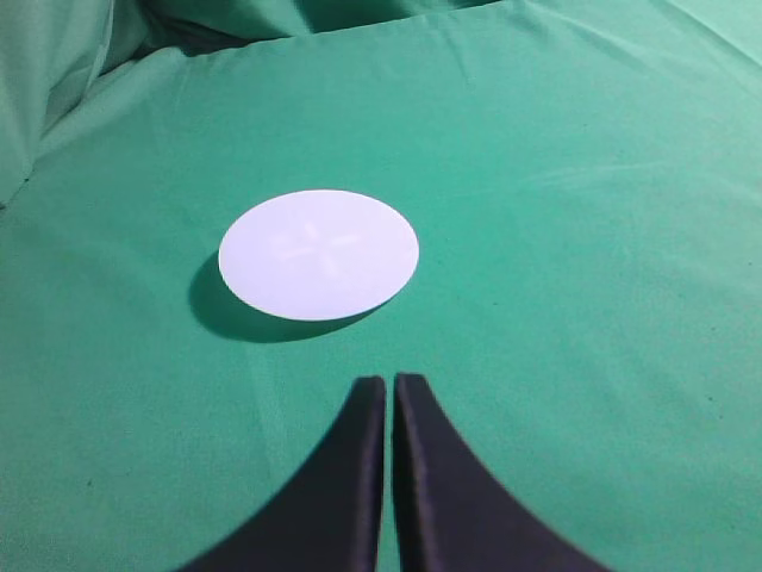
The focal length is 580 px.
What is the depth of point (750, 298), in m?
0.29
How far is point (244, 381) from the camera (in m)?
0.29
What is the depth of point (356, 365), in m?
0.29
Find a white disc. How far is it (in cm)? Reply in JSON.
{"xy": [313, 255], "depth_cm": 34.4}
